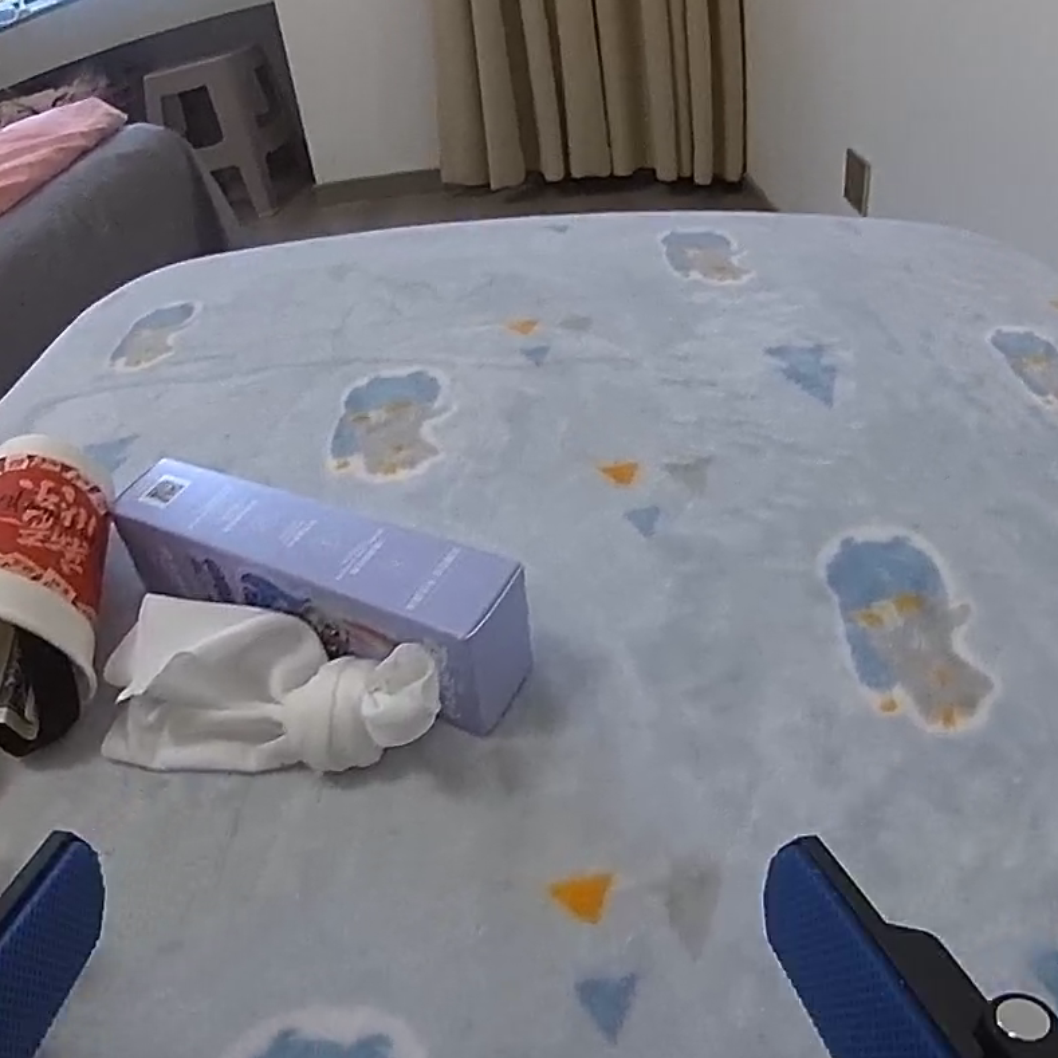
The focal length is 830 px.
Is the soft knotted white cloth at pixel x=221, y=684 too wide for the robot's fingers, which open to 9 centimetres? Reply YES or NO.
NO
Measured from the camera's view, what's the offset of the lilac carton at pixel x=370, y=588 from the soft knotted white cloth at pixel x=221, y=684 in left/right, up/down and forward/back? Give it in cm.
Right: 4.4 centimetres, up: 2.8 centimetres, back: 0.8 centimetres
